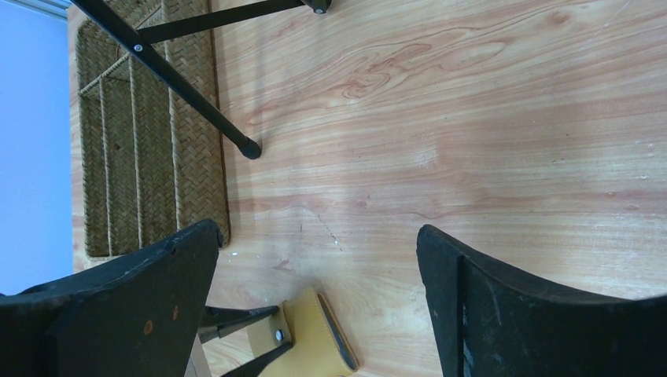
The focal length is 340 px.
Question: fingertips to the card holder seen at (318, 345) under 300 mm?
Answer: Yes.

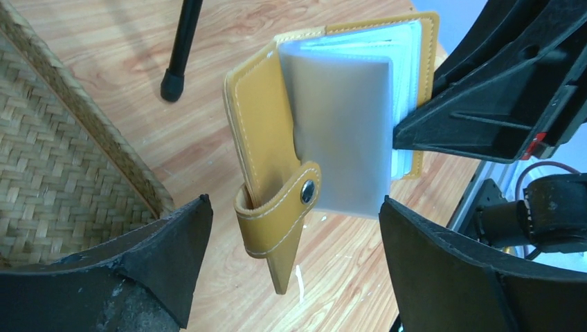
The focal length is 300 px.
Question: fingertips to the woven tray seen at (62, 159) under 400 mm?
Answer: Yes.

